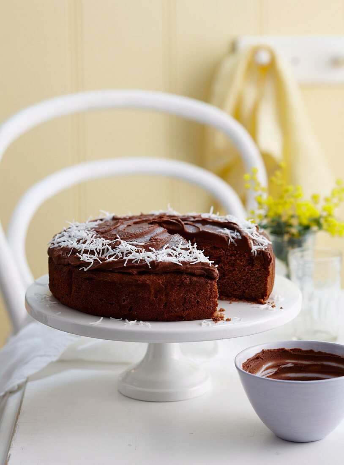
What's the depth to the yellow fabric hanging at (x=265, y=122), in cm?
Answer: 147cm
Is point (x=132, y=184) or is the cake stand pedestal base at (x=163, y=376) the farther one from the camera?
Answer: point (x=132, y=184)
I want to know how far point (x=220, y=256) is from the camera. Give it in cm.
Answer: 91cm
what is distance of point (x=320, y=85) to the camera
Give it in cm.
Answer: 157cm
